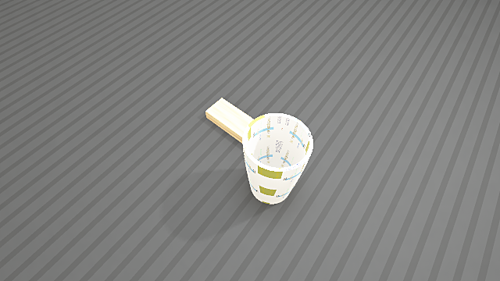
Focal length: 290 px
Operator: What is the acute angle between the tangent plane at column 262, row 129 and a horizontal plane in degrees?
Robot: 87 degrees.
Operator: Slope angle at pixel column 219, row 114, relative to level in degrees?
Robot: 1 degree.
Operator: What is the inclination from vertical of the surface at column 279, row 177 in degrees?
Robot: 3 degrees.
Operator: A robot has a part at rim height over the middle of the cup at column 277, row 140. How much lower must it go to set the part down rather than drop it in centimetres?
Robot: 9.7 cm.
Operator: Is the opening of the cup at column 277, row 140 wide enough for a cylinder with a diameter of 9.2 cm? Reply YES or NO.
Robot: NO.
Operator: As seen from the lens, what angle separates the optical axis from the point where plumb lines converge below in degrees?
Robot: 34 degrees.
